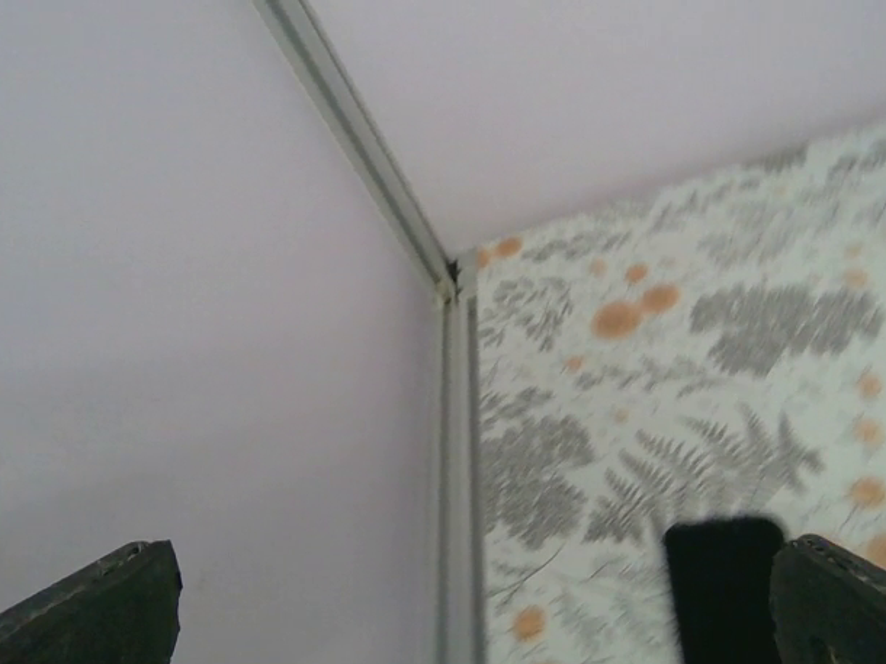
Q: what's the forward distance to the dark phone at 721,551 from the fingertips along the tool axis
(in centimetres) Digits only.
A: 22.1
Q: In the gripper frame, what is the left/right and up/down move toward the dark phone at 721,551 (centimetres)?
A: 15.3 right / 20.0 down
